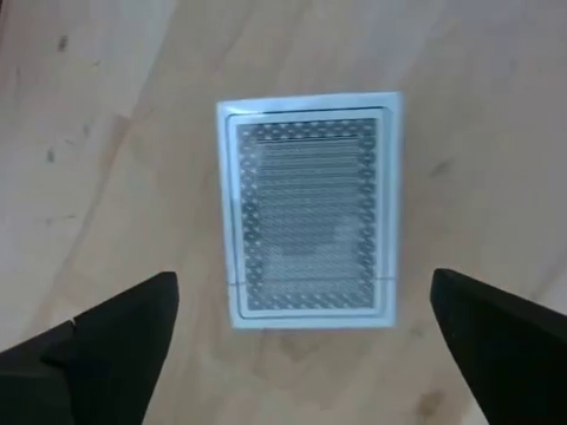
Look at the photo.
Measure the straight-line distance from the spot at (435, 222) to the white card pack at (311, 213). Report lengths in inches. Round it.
About 2 in

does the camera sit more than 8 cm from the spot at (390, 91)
Yes

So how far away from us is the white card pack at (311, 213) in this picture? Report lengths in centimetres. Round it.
About 15 cm

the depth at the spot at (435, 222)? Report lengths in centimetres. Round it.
About 16 cm

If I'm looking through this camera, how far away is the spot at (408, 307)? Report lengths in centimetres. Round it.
About 17 cm

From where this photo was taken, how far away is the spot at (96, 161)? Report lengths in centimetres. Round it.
About 16 cm

